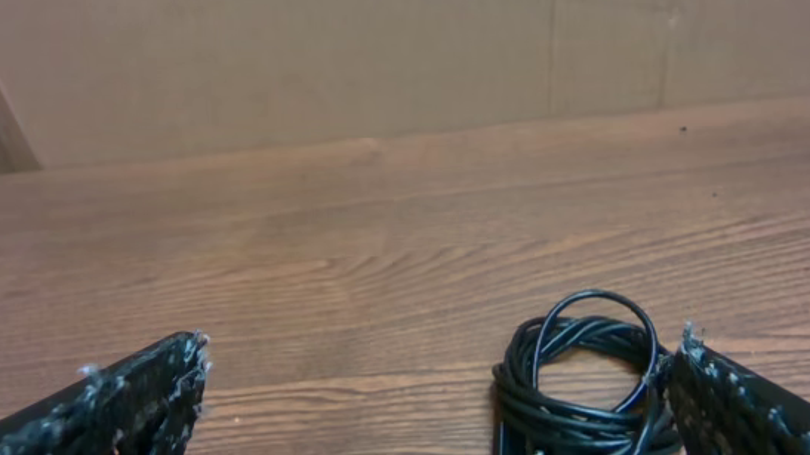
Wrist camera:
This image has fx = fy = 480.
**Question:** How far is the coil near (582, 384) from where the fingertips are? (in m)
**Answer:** 0.219 m

